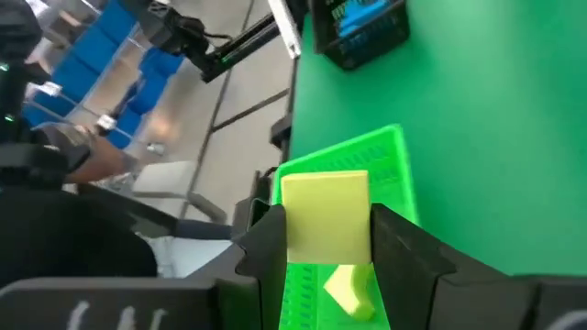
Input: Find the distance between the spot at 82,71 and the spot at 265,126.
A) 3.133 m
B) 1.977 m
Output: B
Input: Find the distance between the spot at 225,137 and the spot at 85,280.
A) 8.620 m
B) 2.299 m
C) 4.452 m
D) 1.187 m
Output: B
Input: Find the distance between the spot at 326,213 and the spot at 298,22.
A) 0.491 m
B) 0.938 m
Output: A
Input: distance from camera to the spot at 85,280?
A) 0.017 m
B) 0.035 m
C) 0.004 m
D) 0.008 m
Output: B
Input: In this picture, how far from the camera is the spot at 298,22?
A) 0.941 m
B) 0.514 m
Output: B
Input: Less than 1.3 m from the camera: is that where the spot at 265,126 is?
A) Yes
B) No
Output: B
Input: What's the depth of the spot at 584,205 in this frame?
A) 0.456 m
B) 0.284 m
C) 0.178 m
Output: C
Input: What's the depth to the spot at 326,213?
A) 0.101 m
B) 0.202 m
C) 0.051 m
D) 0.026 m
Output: A
